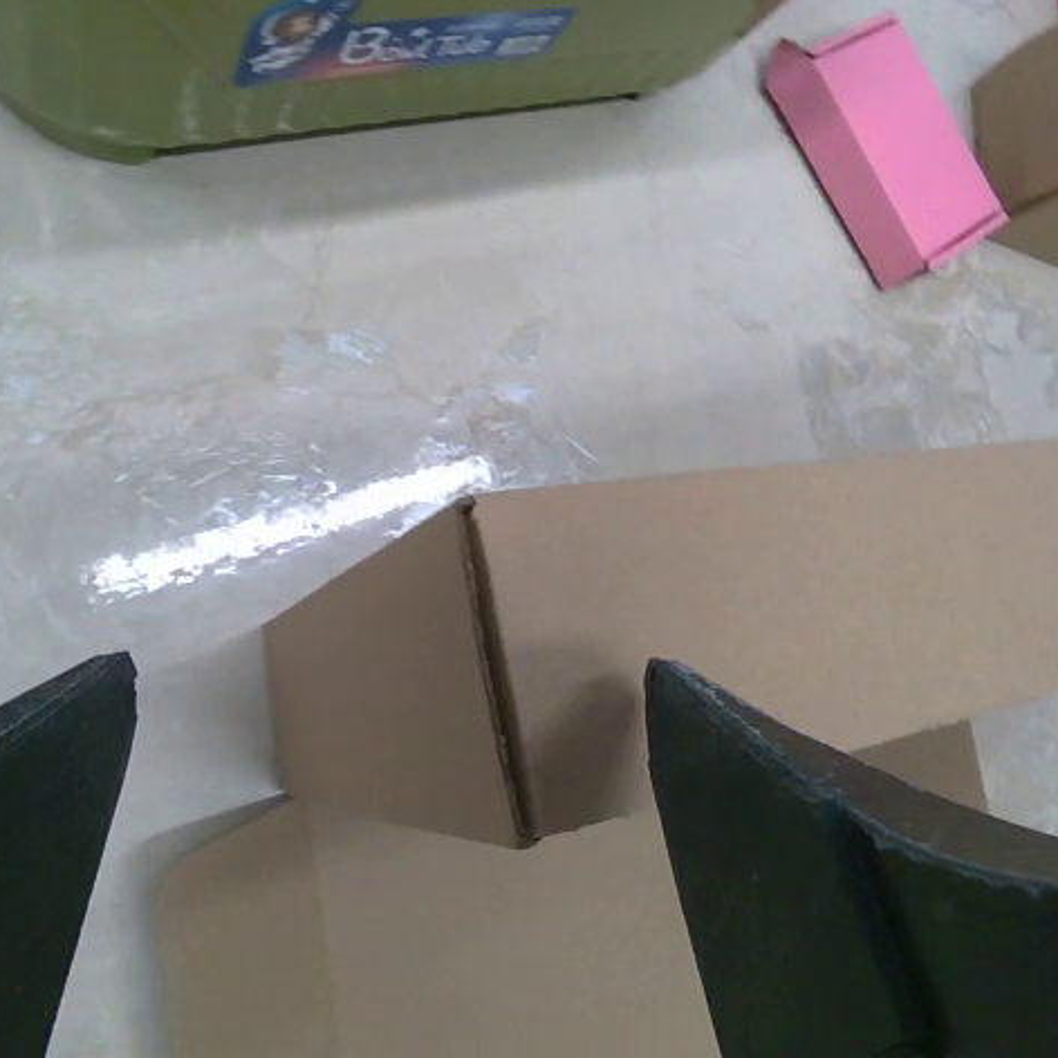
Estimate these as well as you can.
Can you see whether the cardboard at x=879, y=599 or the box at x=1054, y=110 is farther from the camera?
the box
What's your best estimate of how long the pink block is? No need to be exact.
5 inches
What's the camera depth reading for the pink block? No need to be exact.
17 inches
